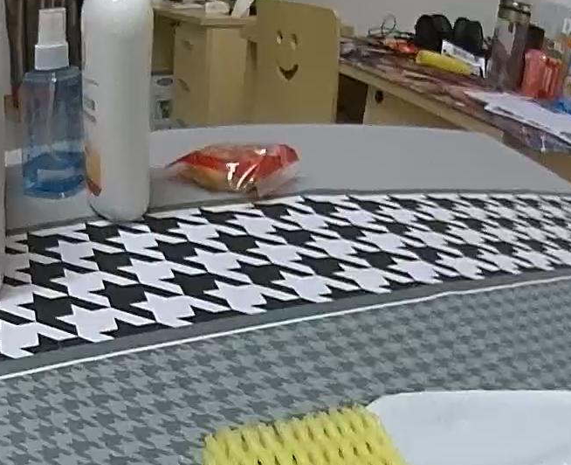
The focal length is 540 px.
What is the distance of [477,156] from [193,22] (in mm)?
1452

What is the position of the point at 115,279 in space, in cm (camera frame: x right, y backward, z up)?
(-8.4, -25.8, -2.1)

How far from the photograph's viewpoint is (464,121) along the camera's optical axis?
0.770 metres

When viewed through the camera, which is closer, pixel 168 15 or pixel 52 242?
pixel 52 242

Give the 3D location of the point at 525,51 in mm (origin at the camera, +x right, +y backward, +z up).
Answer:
(540, -1112, 447)

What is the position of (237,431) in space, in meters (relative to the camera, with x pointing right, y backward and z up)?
(-0.016, -0.166, -0.064)

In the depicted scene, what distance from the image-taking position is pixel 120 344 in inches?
8.45

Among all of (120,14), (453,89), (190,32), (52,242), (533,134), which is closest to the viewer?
(120,14)

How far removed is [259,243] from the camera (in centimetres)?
30.5

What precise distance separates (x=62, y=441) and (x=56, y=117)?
22.5 cm

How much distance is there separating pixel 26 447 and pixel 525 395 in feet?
0.661

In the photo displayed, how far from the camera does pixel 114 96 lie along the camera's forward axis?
277mm

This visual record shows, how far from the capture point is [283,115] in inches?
48.83

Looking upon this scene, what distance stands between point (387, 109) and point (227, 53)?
3.047ft

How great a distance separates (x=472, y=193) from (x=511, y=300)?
0.166 meters

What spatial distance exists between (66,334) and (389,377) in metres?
0.140

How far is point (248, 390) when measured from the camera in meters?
0.200

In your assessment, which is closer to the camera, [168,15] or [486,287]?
[486,287]

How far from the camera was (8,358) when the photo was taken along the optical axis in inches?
7.82

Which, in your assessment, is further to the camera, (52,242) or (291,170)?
(291,170)

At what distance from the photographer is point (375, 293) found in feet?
0.897

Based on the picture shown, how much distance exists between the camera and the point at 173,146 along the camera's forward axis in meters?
0.436

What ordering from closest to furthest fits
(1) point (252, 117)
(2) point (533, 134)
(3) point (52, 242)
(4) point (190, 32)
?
(3) point (52, 242), (2) point (533, 134), (1) point (252, 117), (4) point (190, 32)
